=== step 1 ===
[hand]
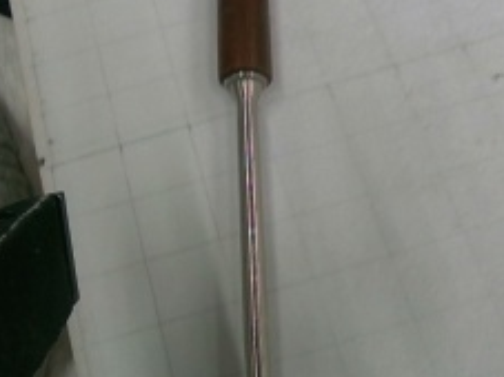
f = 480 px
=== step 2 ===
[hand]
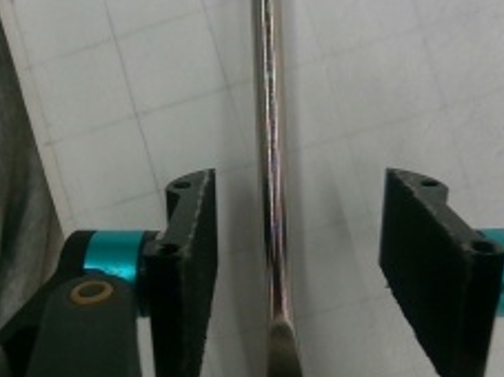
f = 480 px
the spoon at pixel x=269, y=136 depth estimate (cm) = 11.6
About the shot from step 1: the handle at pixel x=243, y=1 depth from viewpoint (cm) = 16.1
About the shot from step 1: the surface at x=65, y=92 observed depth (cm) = 16.9
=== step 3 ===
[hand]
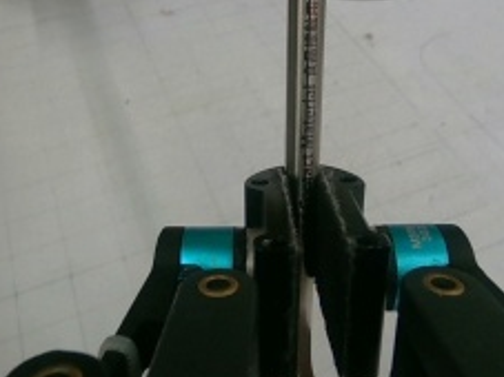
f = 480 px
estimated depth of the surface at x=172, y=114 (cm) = 26.9
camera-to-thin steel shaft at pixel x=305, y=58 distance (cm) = 9.2
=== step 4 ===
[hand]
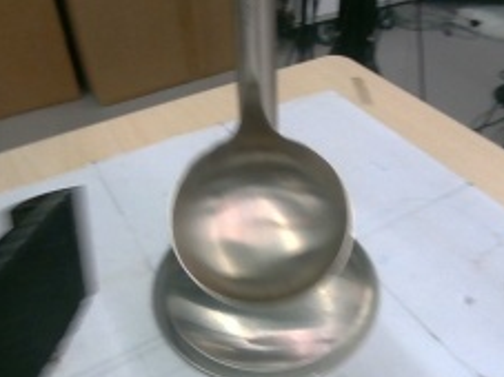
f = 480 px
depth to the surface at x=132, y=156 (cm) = 44.0
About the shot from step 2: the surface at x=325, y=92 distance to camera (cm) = 11.8
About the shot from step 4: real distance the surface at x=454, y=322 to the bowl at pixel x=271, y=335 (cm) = 11.1
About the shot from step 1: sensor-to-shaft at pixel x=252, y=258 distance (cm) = 14.4
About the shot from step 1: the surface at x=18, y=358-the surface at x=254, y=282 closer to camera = surface at x=18, y=358
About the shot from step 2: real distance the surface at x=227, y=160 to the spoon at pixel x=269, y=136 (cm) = 1.2
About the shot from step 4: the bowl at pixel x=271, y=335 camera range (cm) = 28.4
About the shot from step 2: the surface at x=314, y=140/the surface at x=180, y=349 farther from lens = surface at x=314, y=140
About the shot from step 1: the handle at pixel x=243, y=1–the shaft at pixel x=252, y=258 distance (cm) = 8.5
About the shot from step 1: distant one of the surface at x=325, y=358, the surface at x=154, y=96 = surface at x=154, y=96
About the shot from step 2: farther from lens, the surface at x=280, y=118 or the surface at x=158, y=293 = surface at x=280, y=118
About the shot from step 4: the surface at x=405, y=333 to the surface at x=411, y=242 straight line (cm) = 7.8
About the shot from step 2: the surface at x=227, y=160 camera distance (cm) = 11.3
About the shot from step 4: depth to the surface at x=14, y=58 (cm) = 164.8
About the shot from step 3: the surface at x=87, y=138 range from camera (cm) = 25.9
